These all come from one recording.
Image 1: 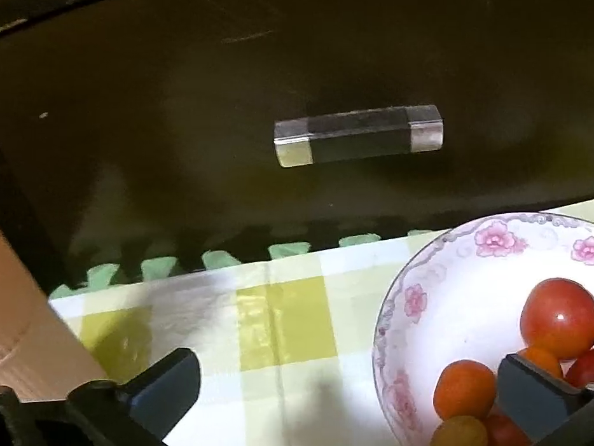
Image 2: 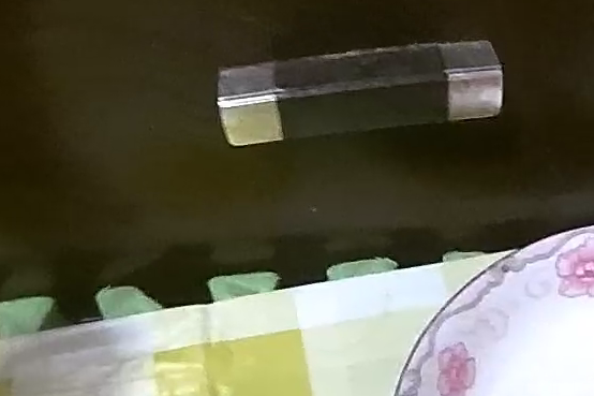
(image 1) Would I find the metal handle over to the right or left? right
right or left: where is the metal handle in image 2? right
